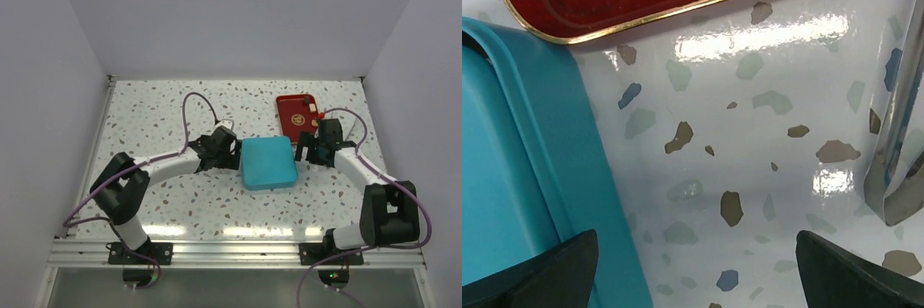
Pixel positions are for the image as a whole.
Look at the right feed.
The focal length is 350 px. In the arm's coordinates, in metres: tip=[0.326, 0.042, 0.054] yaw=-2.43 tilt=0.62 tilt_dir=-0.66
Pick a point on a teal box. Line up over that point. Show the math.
Teal box: at (482, 175)
Going straight down, the gripper lands at: (708, 209)
Gap right in the picture ≈ -0.075 m
Gap up in the picture ≈ 0.031 m
Picture right, in the arm's axes = (cos(yaw), sin(yaw)) = (cos(-2.43), sin(-2.43)) = (-0.757, -0.653)
Picture up, in the arm's axes = (-sin(yaw), cos(yaw)) = (0.653, -0.757)
Move = gap right × picture right + gap up × picture up = -0.075 × (-0.757, -0.653) + 0.031 × (0.653, -0.757) = (0.077, 0.026) m
New position = tip + move = (0.326, 0.042) + (0.077, 0.026) = (0.403, 0.068) m
Distance to move = √(0.077² + 0.026²) = 0.081 m
Lined up before the move (within 0.02 m)? 0.081 ≥ 0.02, so no
